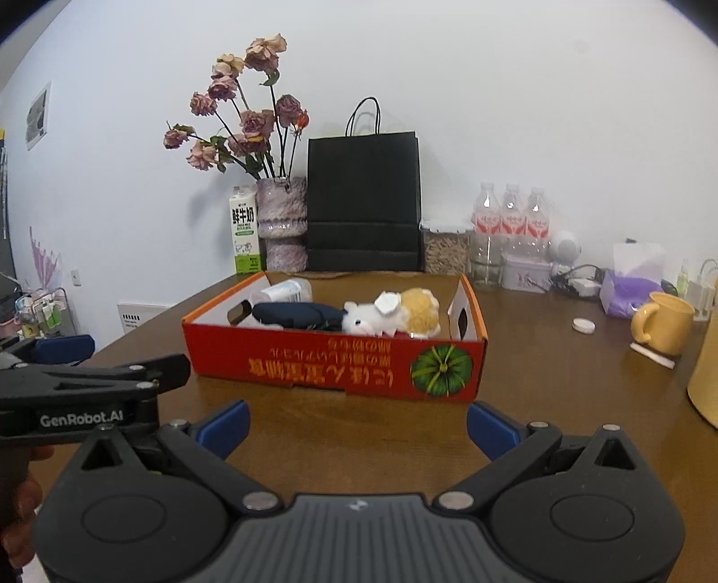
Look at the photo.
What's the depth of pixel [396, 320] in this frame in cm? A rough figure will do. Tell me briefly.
Looking through the camera, pixel [396, 320] is about 39 centimeters away.
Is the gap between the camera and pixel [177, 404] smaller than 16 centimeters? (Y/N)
N.
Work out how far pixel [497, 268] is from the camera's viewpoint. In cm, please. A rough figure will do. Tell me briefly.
From the lens, pixel [497, 268] is about 65 centimeters away.
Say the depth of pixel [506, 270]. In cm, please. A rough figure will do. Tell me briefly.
In this image, the depth of pixel [506, 270] is roughly 66 centimeters.
